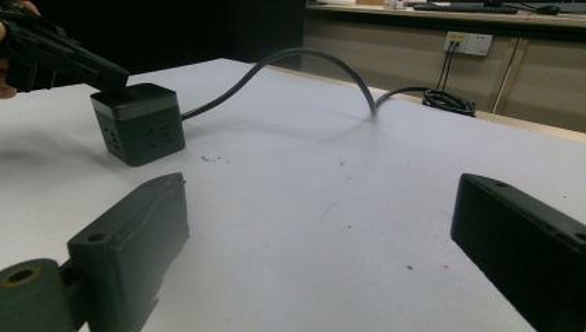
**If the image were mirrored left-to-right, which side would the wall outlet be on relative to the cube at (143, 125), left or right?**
Left.

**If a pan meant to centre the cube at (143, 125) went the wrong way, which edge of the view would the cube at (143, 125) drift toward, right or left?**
Left.

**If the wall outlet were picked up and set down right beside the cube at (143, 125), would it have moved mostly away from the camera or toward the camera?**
Toward the camera.

